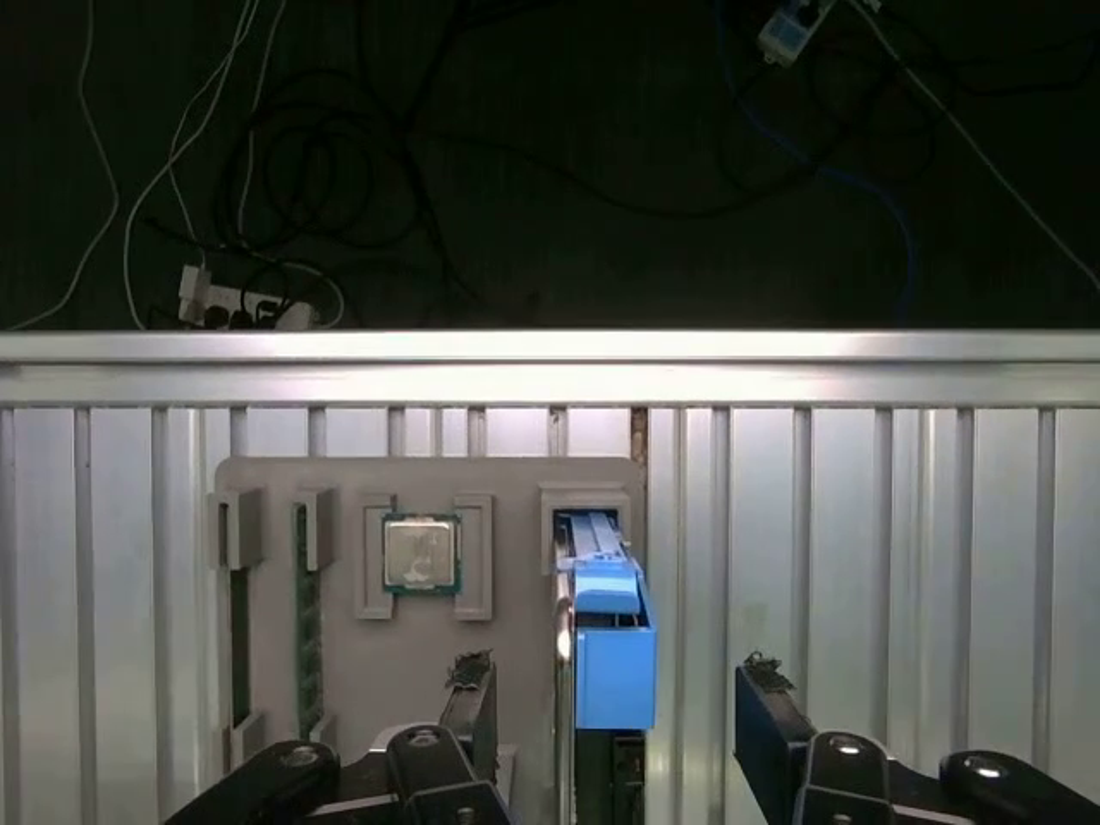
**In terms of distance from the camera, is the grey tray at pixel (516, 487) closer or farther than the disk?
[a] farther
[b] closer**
[a] farther

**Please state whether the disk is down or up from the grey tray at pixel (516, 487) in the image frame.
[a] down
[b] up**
[a] down

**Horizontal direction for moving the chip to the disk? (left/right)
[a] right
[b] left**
[a] right

